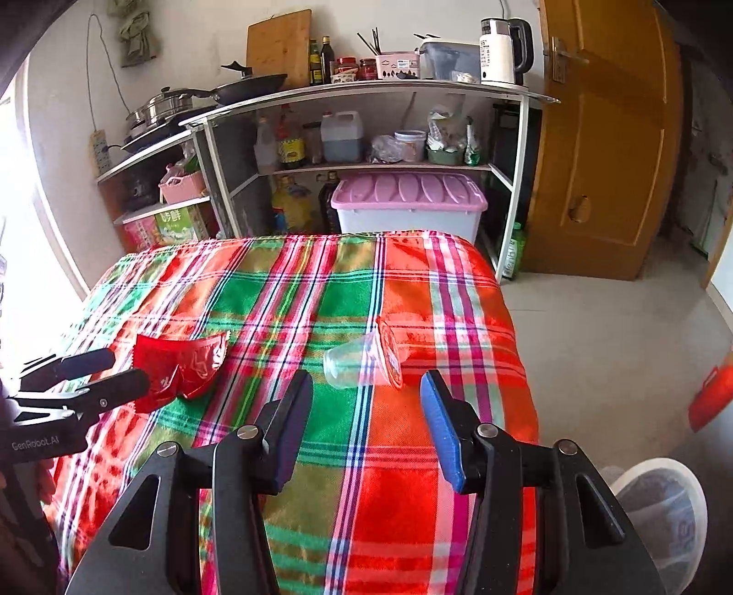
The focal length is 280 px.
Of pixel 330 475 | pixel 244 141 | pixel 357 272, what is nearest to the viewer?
pixel 330 475

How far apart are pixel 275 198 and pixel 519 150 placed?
3.346 ft

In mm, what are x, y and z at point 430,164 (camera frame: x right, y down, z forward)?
(251, -550, 957)

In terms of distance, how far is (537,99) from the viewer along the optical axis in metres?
0.521

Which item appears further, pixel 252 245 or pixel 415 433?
pixel 252 245

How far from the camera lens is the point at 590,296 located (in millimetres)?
925

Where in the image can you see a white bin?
[660,504]

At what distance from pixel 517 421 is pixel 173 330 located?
294mm

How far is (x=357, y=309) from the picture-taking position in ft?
0.762

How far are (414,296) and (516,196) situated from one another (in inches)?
30.01

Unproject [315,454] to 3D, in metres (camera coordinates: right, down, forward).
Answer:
(-0.028, 0.084, 0.146)

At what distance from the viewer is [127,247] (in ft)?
3.432

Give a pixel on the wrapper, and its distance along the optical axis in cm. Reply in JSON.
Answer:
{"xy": [183, 366], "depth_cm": 18.2}

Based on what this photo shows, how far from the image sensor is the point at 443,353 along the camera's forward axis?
0.190 metres

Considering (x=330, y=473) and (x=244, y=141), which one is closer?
(x=330, y=473)

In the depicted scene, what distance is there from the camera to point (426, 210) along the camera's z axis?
0.849 meters

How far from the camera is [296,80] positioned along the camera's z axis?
32.16 inches

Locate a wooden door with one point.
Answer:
(605, 137)

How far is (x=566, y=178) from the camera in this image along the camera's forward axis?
29.40 inches

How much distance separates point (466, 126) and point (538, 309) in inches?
29.05

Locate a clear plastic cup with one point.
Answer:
[362, 362]
